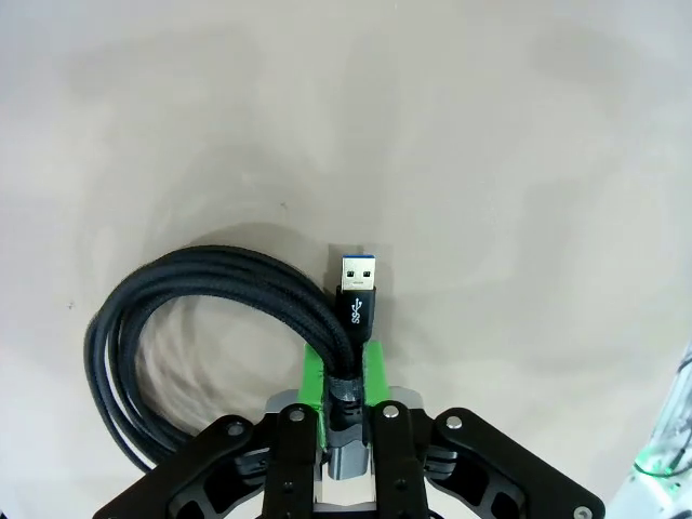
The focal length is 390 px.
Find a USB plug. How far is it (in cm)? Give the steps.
Position in the image: (357, 283)
Endpoints: (353, 345), (356, 255)
Span in the image = √((356 − 353)² + (345 − 255)²) = 90 px
Physical span ≈ 3.4 cm
Depth = focal length × physical span / span in the image = 390 × 3.4 / 90 = 14.7 cm
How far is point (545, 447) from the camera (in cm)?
19.2
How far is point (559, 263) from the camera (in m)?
0.154
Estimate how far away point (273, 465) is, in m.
0.084
